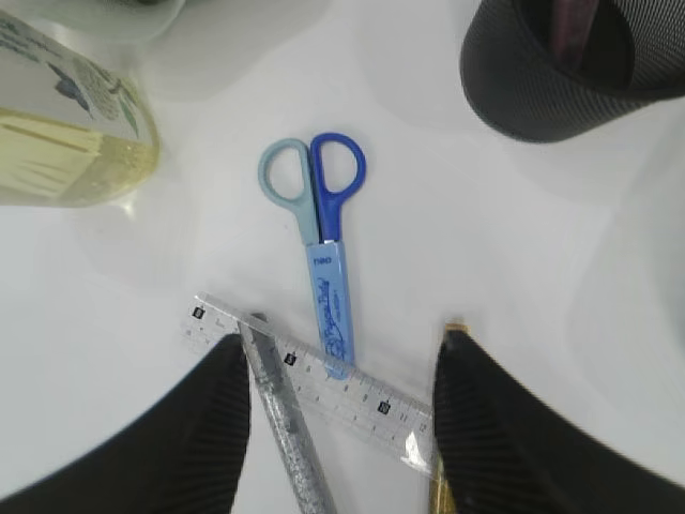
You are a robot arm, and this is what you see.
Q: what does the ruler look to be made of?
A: clear plastic
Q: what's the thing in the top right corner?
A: a black mesh container
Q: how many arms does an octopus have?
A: An octopus has eight arms.
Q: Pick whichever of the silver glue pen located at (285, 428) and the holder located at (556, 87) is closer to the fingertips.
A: the holder
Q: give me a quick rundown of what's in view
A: A gripper's two black fingers are over a white surface with scissors, a clear ruler, a glittery grey stick and a gold one, with a black mesh container and a see-through container of yellowish liquid near the top.
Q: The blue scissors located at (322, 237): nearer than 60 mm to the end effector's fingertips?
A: nope
